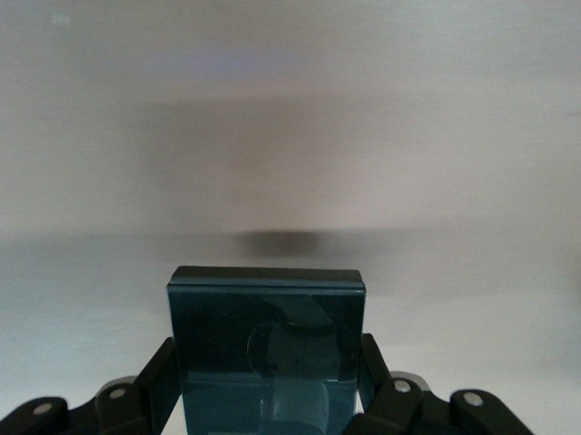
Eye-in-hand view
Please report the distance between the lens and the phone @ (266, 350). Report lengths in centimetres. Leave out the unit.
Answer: 12.5
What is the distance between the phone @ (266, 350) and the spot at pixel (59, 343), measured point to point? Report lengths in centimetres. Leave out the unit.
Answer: 14.7
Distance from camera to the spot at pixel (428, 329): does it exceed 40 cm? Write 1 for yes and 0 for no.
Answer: 0
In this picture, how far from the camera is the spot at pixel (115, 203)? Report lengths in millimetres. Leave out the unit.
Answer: 149
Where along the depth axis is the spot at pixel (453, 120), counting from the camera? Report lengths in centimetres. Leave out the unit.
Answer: 13.1
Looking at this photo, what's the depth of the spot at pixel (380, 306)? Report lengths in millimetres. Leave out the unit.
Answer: 186
